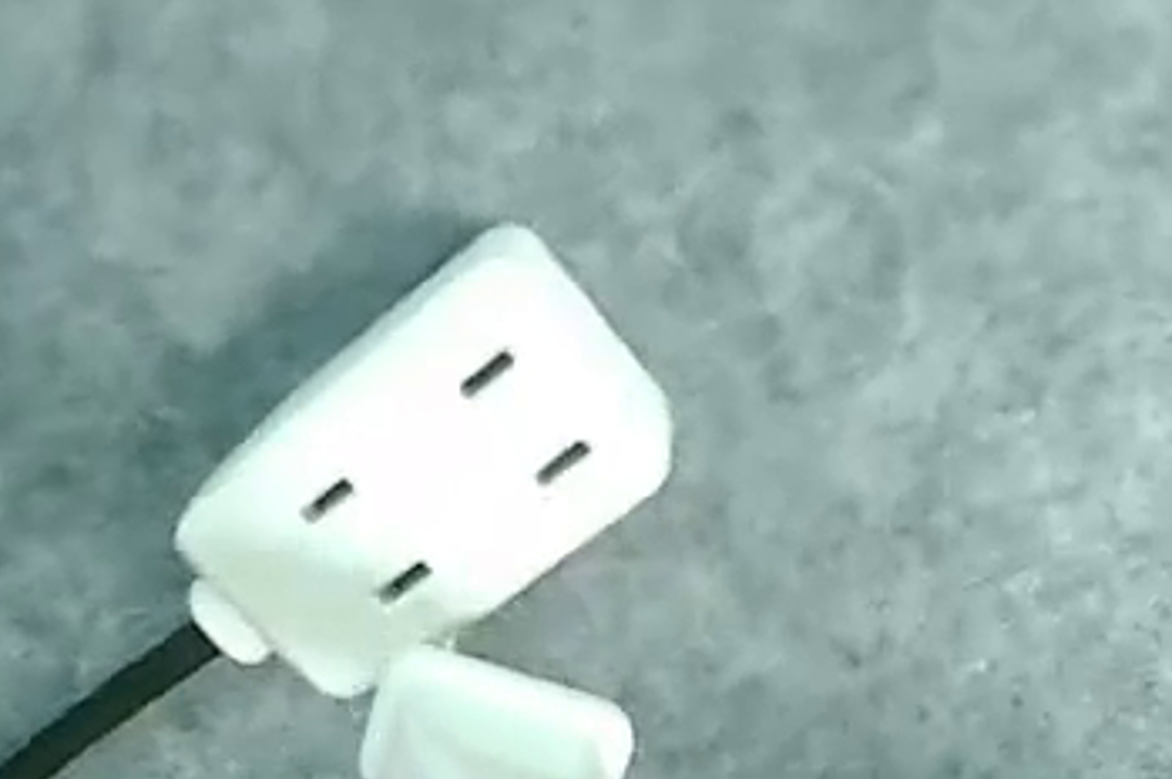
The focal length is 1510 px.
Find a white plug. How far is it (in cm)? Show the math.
Position in the image: (488, 428)
Endpoints: (221, 647), (609, 330)
Span in the image = sqrt((609 - 221)^2 + (647 - 330)^2) = 501 px
True span ≈ 5.5 cm
Depth = focal length * true span / span in the image = 1510 * 5.5 / 501 = 16.6 cm
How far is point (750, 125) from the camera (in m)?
0.157
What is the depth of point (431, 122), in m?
0.158
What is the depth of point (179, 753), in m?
0.188
